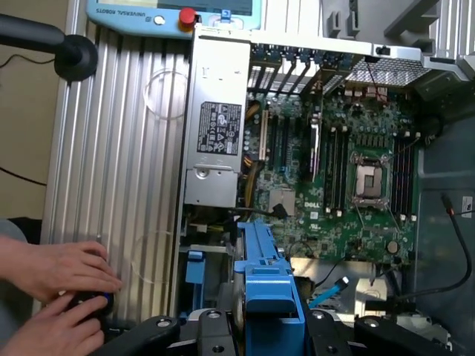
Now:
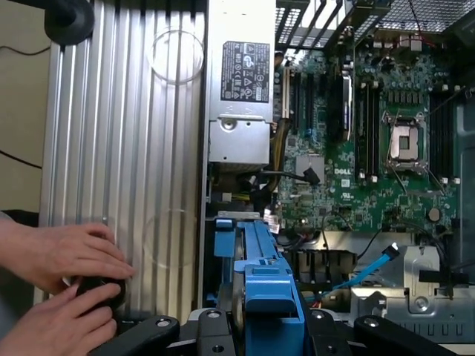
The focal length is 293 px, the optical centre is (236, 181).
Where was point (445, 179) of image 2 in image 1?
[403, 216]
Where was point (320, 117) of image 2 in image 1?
[295, 155]
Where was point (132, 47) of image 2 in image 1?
[130, 85]
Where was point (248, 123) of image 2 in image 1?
[219, 172]
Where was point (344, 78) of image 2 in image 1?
[312, 126]
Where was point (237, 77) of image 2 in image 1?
[211, 133]
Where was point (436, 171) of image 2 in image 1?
[397, 208]
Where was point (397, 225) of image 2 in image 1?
[358, 255]
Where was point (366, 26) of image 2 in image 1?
[333, 82]
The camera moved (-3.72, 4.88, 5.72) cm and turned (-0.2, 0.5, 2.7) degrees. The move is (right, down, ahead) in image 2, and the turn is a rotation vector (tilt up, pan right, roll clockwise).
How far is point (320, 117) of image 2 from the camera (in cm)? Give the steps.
Same point in image 1: (295, 155)
Lens distortion: small
Without the rotation = (295, 155) rotated by (0.2, -0.5, -2.7) degrees = (291, 151)
Shift in y = 151 - 117 = 34 px
Pixels from centre = 151 - 181 = -30 px
Depth = (focal length * move down - pixels from centre * move ahead) / shift = (293 * 4.88 - (-30) * 5.72) / 34 = (1429.84 - (-171.6)) / 34 = 1601.44 / 34 = 47.1 cm
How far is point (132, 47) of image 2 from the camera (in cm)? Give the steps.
Same point in image 1: (130, 85)
Lens distortion: small
Without the rotation = (130, 85) rotated by (0.2, -0.5, -2.7) degrees = (123, 89)
Shift in y = 89 - 47 = 42 px
Pixels from centre = 89 - 181 = -92 px
Depth = (focal length * move down - pixels from centre * move ahead) / shift = (293 * 4.88 - (-92) * 5.72) / 42 = (1429.84 - (-526.24)) / 42 = 1956.08 / 42 = 46.6 cm
